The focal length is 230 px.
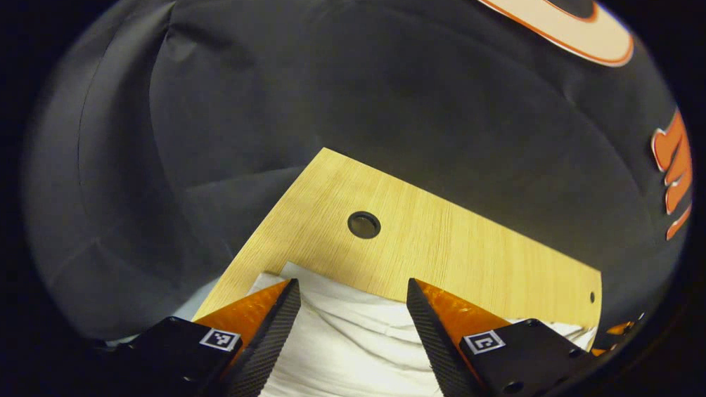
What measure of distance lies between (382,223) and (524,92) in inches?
12.13

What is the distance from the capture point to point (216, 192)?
0.401m

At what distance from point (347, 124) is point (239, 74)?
0.642 ft

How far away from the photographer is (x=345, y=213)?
35.8 cm

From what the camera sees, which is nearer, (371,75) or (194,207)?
(371,75)

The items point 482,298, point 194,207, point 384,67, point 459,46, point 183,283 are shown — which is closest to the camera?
point 459,46

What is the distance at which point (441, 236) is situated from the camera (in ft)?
1.207

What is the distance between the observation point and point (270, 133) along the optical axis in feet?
1.198

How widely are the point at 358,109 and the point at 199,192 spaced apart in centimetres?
35.5

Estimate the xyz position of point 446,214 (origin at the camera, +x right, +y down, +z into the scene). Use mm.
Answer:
(180, 36, 404)

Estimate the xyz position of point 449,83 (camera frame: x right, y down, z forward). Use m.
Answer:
(0.121, -0.162, 0.227)

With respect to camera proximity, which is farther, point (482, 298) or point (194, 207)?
point (194, 207)

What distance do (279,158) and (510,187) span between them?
17.13 inches

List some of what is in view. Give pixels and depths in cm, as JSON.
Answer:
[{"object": "white trousers", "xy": [348, 354], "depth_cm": 20.9}, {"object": "dark booth wall", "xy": [326, 74], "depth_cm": 27.2}, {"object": "wooden worktop", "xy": [467, 264], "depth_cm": 34.0}]

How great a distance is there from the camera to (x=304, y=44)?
22.8 centimetres

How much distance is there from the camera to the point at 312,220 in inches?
13.27

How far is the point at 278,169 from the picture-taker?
439 mm

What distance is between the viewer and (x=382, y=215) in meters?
0.372
